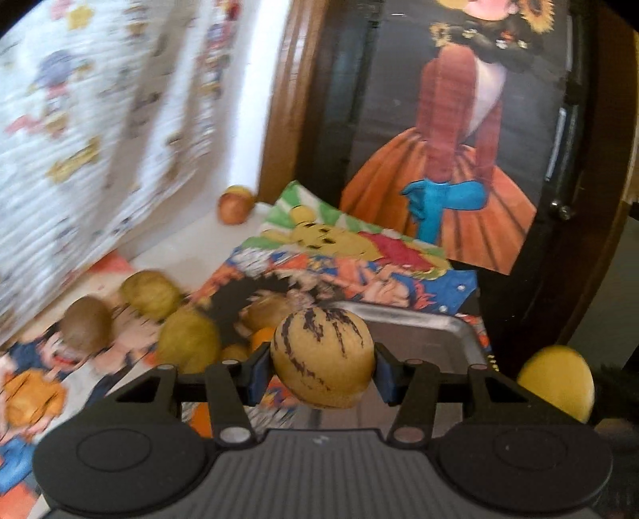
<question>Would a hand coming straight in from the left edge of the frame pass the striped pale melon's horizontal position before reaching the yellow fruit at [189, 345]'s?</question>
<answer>no</answer>
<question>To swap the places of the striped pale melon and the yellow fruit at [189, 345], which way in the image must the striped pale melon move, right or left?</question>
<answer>left</answer>
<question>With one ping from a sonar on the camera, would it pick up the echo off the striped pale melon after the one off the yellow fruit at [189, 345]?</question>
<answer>no</answer>
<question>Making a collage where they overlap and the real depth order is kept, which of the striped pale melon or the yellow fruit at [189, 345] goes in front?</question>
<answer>the striped pale melon</answer>
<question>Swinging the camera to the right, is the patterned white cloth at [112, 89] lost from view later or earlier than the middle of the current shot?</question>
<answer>earlier</answer>
